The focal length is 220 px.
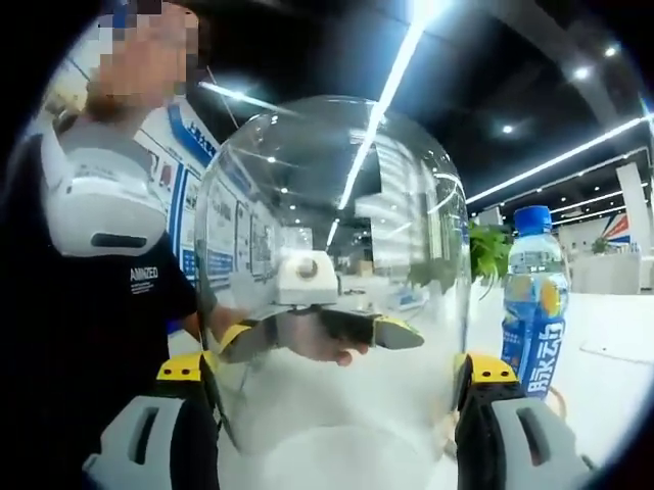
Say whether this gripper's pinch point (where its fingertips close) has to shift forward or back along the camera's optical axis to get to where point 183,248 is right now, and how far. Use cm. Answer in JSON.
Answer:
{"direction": "forward", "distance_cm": 153.5}

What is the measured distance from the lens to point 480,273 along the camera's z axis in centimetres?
47.9

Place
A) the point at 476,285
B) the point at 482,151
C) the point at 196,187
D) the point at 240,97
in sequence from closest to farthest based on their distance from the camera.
the point at 476,285 < the point at 240,97 < the point at 196,187 < the point at 482,151

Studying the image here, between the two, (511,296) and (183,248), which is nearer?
(511,296)

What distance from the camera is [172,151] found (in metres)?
1.340

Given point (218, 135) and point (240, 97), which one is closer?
point (240, 97)

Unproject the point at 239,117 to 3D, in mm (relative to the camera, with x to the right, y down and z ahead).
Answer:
(-1272, -1769, 2251)

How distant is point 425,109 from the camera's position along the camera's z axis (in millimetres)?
2143

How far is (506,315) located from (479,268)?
0.400 metres

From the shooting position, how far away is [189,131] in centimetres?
155.3

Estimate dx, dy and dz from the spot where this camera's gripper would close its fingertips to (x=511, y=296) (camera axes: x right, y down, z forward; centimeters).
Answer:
(14.3, -1.6, 1.3)

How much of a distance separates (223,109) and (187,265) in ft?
6.256

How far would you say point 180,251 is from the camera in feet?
5.276

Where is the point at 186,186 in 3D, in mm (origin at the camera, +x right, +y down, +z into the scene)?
(-1454, -636, 1669)

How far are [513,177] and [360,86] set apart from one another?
3415mm

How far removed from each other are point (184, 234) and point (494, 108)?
3.841m

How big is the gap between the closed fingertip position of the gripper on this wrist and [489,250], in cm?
52.6

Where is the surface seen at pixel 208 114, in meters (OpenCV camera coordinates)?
(-1.494, -1.612, 1.838)

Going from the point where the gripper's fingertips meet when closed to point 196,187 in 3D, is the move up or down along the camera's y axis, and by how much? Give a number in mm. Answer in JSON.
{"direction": "up", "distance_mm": 736}

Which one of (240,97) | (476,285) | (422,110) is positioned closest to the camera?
(476,285)

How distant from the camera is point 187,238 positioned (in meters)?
1.736

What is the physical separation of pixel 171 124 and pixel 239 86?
99.9 cm

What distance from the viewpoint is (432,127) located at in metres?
2.444

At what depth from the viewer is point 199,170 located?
1.900 metres

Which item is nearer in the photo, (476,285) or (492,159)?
(476,285)

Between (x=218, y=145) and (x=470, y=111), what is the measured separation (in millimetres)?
3339

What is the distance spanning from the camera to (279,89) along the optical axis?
75.26 inches
